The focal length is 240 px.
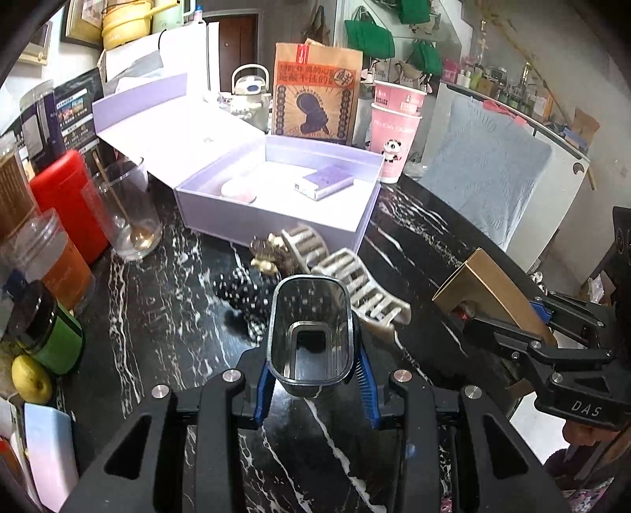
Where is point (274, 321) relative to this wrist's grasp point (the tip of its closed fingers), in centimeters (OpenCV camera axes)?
(-1.6, -1.4, -3.8)

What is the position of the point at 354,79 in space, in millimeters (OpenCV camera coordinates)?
(69, -327, 325)

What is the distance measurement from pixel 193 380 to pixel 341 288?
0.151 metres

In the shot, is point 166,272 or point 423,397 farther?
point 166,272

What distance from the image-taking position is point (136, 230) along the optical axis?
0.223m

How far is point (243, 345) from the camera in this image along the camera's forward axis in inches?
7.52

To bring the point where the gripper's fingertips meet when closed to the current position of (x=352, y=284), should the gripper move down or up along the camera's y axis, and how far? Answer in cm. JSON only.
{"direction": "up", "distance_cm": 2.2}

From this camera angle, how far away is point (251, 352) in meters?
0.089

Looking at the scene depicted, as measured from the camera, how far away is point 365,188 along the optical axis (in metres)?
0.373

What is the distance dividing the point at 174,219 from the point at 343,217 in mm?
241

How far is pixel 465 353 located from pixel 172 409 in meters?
0.235

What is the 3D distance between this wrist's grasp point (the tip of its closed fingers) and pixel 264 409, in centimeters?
6.3

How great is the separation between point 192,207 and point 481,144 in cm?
92.9

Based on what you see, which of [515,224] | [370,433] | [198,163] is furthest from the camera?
[515,224]

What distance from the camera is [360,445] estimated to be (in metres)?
0.139

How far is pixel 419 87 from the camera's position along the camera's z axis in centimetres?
182.0

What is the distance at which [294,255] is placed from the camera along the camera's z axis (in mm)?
201

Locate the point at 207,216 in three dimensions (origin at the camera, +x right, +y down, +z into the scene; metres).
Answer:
(-0.126, -0.060, 0.260)

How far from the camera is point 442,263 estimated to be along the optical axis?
272mm

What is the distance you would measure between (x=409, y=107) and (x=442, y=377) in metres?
0.361

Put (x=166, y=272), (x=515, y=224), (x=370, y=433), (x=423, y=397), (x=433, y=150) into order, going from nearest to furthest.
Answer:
(x=423, y=397) → (x=370, y=433) → (x=166, y=272) → (x=515, y=224) → (x=433, y=150)

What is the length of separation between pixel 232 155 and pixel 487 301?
367 mm

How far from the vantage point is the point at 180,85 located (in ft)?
1.088

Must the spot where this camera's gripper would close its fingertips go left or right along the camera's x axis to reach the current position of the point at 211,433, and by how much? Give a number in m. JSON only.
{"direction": "left", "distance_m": 0.028}

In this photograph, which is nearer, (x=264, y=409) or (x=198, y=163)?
(x=264, y=409)

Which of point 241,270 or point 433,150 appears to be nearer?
point 241,270

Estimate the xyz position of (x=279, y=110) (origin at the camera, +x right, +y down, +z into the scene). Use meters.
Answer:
(-0.063, -0.281, 0.366)
